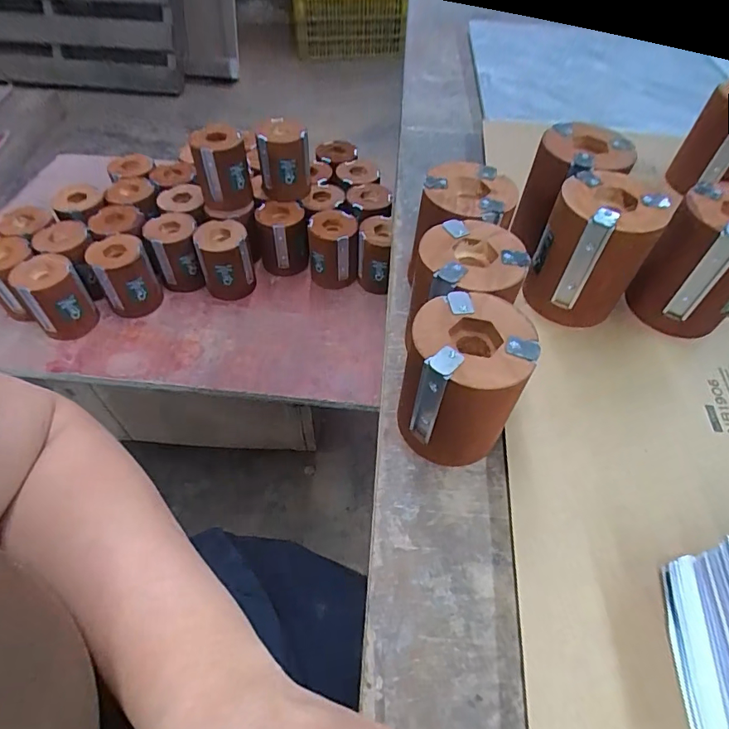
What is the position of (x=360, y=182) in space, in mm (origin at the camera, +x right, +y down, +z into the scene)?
(-7, -332, 861)

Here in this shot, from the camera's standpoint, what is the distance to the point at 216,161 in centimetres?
70.6

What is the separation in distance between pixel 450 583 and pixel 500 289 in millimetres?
196

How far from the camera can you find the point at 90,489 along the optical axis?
22.9cm

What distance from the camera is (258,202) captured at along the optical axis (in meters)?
0.80

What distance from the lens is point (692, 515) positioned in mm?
314

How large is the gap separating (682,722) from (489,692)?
9.7 cm

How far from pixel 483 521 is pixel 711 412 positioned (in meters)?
0.21

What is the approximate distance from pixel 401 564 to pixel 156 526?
0.505 ft

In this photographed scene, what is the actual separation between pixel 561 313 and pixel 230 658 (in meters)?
0.36

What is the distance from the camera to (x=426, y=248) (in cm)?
35.3

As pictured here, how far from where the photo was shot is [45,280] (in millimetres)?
660

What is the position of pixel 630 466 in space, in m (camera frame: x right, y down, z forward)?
(0.192, 0.074, 0.341)

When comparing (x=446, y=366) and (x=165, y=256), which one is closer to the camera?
(x=446, y=366)

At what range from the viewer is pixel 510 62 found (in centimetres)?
78.1

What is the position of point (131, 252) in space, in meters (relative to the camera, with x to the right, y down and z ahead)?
(-0.345, -0.166, 0.697)

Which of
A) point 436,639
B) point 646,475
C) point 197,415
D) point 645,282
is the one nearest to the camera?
point 436,639

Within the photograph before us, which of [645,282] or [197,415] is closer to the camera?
[645,282]

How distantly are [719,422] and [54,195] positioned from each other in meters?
0.98

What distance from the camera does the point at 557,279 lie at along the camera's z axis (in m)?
0.40

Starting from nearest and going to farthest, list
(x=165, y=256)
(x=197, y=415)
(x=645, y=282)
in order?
(x=645, y=282) < (x=165, y=256) < (x=197, y=415)

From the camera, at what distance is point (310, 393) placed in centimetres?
66.2

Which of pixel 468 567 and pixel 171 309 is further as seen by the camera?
pixel 171 309
